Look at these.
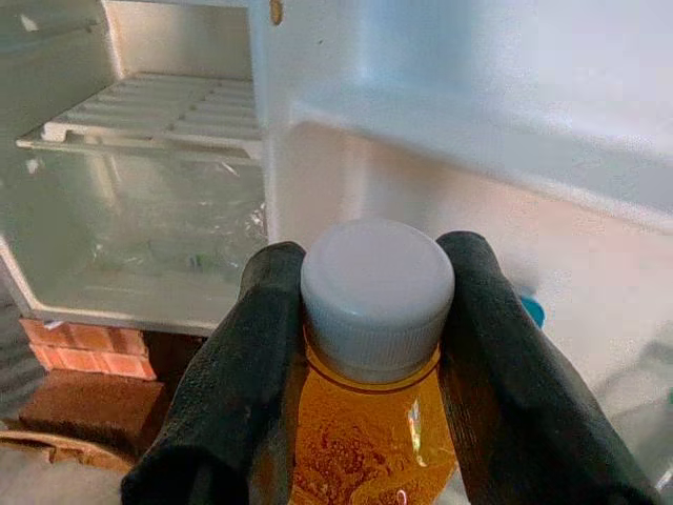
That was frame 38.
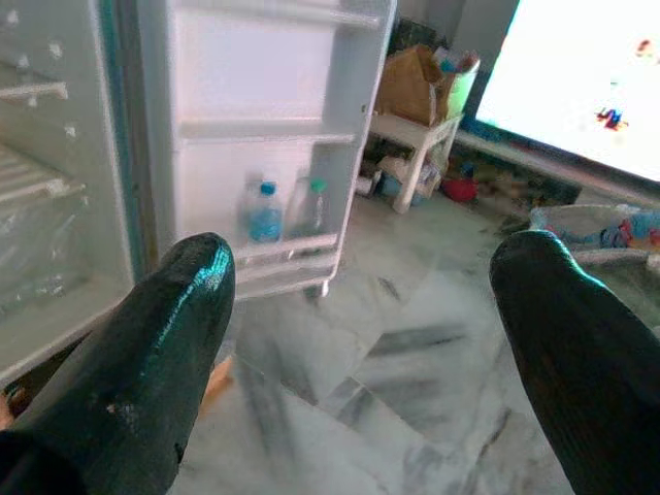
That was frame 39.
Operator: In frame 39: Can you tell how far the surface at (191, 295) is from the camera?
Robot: Around 0.077 metres.
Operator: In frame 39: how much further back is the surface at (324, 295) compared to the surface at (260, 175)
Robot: Around 0.505 metres.
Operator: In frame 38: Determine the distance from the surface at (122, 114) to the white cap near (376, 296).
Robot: Around 0.588 metres.
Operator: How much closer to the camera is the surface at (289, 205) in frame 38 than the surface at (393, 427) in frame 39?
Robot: 0.699 metres.
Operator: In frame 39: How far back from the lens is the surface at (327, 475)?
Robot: Around 0.875 metres.
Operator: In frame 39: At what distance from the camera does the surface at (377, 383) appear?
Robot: Around 1.084 metres.
